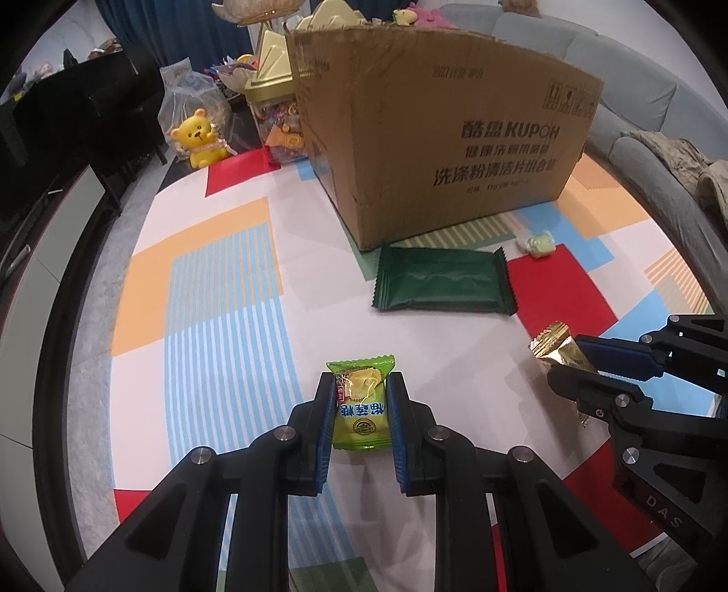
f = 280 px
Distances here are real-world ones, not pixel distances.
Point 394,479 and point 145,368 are eight inches apart.
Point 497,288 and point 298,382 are five inches apart.
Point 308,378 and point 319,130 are seven inches apart.
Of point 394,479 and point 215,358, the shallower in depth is point 394,479.
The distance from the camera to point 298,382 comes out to six inches.
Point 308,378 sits six inches from the camera.
